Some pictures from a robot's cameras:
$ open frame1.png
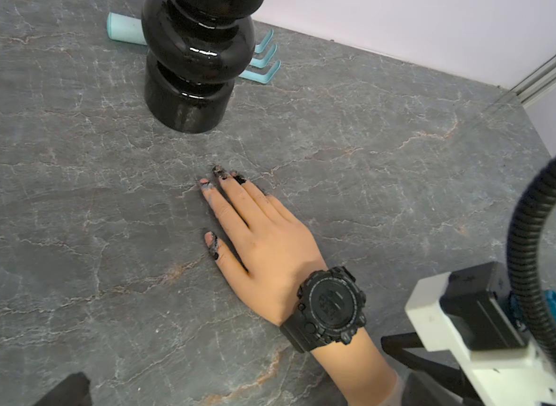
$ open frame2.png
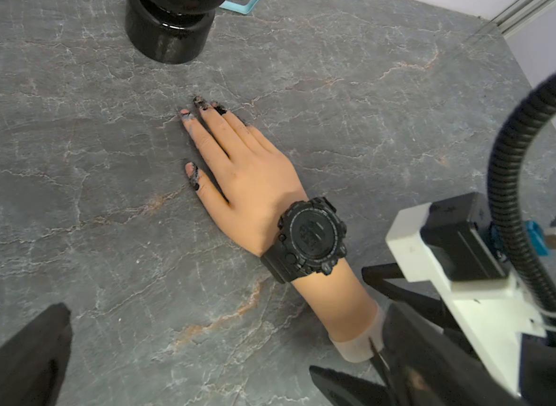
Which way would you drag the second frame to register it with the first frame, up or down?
Down.

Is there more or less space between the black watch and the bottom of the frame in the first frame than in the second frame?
Less.

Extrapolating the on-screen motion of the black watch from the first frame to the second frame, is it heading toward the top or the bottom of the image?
The top.

